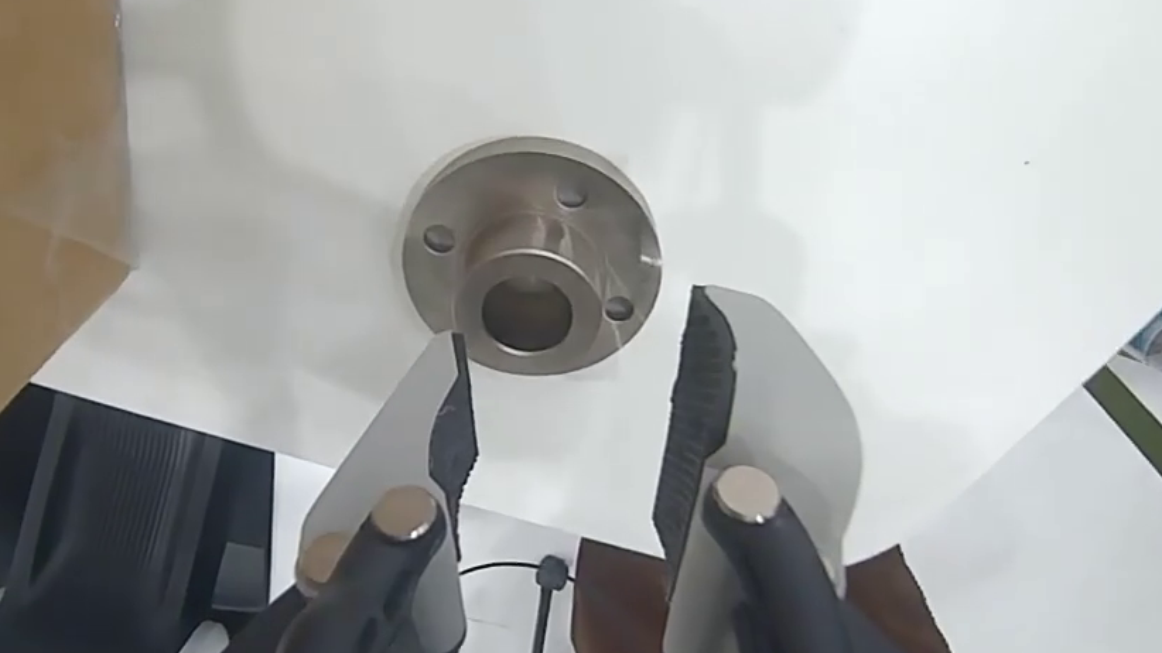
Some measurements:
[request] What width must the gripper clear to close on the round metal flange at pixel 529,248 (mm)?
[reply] Approximately 55 mm
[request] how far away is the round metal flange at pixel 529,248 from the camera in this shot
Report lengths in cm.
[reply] Approximately 13.0 cm
